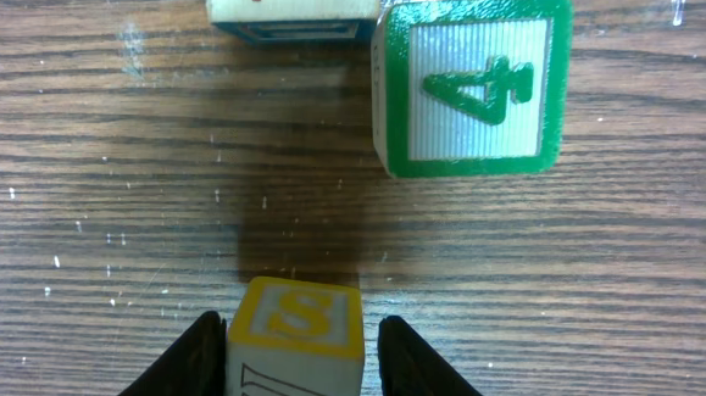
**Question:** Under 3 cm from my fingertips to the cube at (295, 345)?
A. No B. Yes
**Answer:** B.

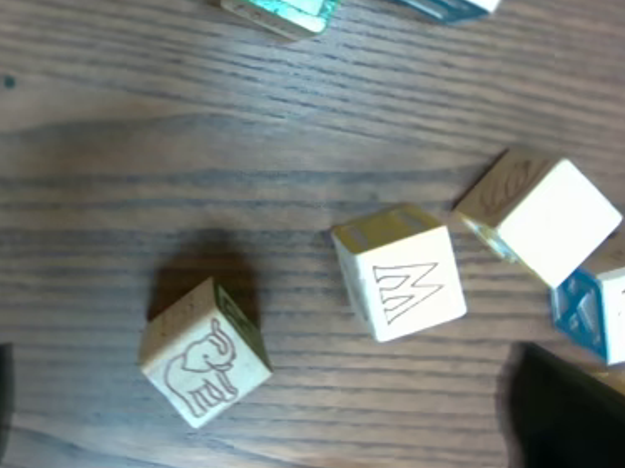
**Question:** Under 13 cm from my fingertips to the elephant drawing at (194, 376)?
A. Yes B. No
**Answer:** A.

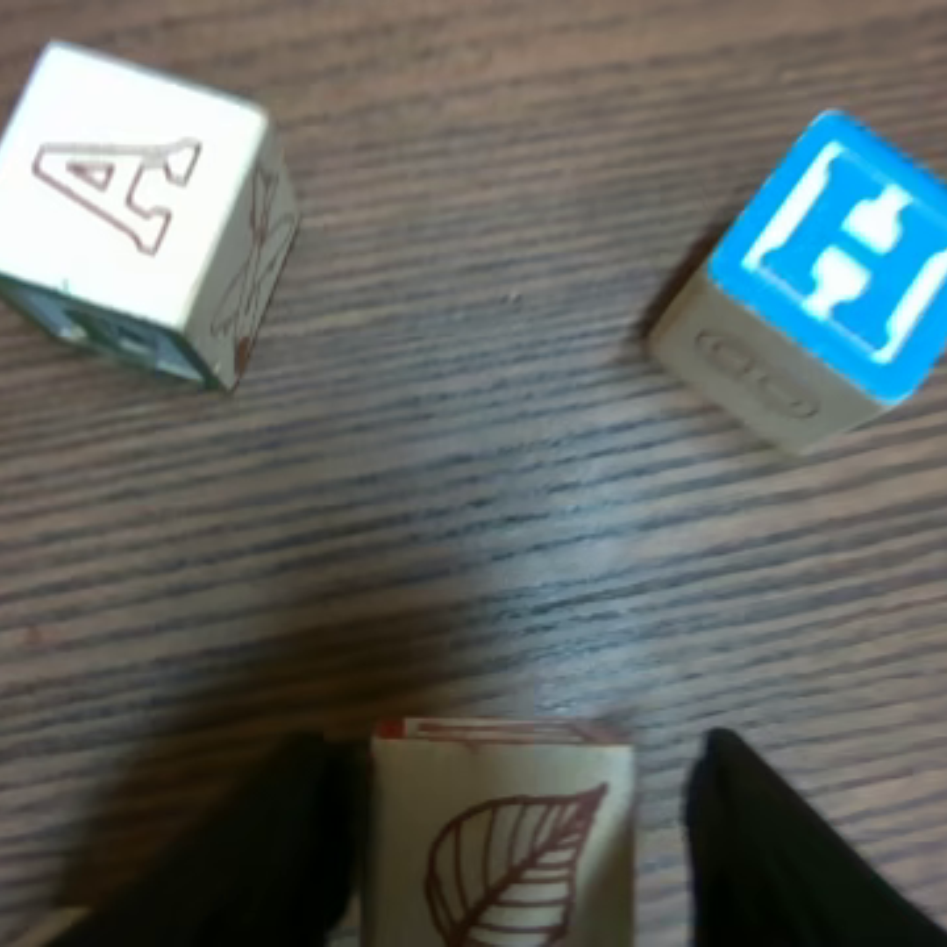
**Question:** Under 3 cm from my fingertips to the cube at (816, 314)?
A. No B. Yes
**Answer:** A.

